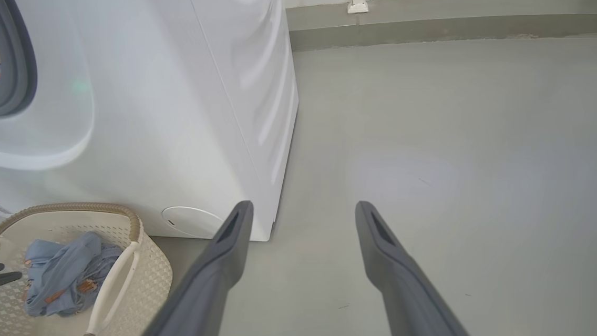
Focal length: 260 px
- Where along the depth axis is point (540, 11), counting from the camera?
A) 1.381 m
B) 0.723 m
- B)
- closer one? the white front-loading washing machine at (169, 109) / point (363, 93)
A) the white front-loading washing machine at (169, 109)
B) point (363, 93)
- A)
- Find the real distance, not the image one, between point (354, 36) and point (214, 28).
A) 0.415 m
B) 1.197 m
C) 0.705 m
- C)
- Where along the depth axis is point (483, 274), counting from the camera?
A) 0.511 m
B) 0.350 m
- B)
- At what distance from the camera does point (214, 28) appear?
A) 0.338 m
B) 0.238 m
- B)
